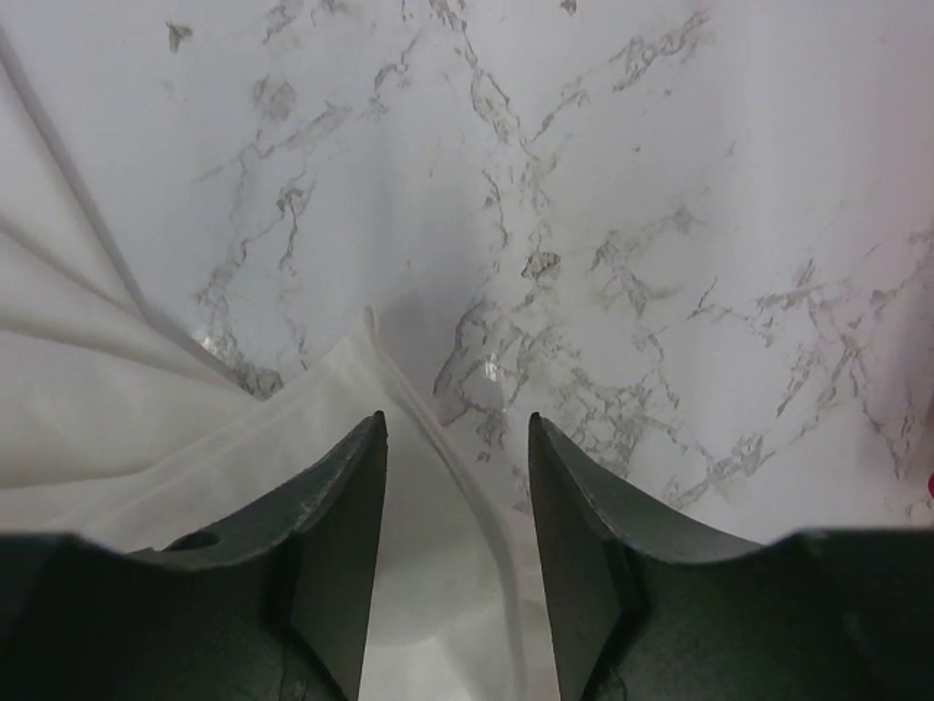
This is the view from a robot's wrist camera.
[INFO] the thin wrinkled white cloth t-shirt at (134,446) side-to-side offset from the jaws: left: 97 millimeters
